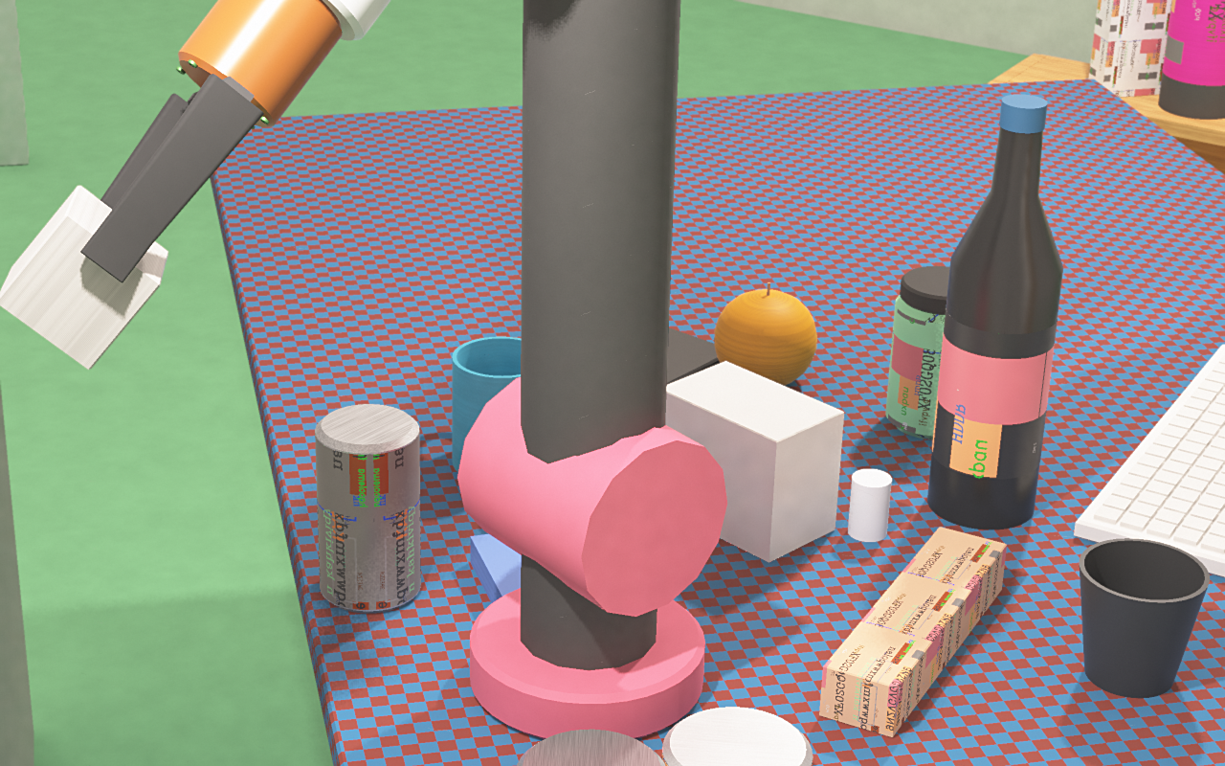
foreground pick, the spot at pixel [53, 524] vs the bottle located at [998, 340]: The bottle located at [998, 340].
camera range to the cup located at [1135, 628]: 1.38m.
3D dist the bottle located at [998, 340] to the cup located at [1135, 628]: 0.24m.
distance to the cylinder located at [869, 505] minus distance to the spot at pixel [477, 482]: 0.22m.
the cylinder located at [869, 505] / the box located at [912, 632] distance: 0.18m.
